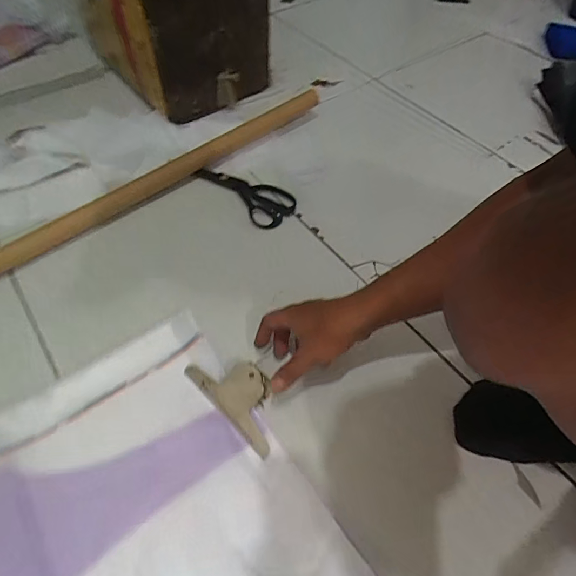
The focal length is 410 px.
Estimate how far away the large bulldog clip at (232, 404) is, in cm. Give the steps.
Endpoints: (188, 365), (269, 454)
Physical size: about 13.8 cm
Size in pixels = sqrt((269 - 188)^2 + (454 - 365)^2) = 120 px
Distance = focal length * physical size / size in pixels = 410 * 13.8 / 120 = 47.1 cm
